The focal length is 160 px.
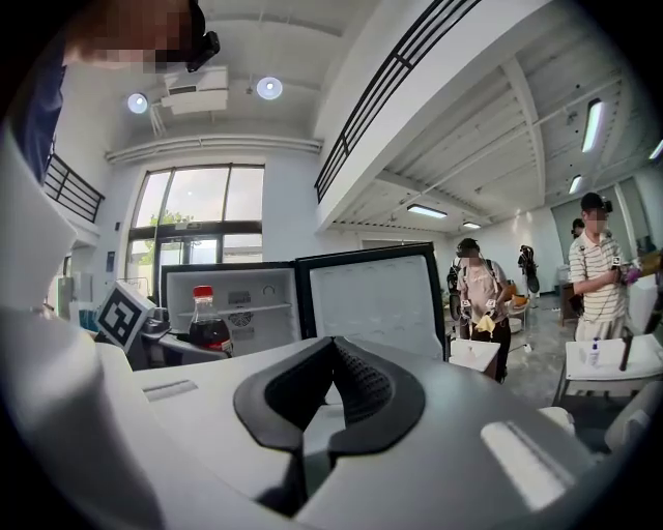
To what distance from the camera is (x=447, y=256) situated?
4255mm

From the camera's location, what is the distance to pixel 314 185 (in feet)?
12.036

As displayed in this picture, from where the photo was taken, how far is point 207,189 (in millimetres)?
3022

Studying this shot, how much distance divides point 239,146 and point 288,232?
2638mm

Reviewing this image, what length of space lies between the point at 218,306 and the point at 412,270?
706 mm

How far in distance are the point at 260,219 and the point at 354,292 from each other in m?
3.632

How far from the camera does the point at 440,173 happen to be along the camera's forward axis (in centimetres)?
195.5

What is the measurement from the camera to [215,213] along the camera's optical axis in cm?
307.0

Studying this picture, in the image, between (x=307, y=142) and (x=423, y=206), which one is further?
(x=307, y=142)

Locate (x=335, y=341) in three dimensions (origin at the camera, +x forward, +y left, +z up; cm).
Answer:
(9.8, -0.1, -5.3)

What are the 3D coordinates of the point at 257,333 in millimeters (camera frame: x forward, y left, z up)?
(572, 314, -296)

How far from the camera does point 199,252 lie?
2.940m

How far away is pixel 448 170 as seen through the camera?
186.0 centimetres

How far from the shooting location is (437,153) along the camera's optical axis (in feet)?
5.152

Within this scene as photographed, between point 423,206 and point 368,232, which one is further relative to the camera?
point 368,232

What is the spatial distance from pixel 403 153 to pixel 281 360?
90.25 inches

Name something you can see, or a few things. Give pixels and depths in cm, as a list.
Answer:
- fridge (249, 294): 58.9 cm
- bottle (208, 323): 17.8 cm

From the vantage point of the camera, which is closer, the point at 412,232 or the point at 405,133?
the point at 405,133
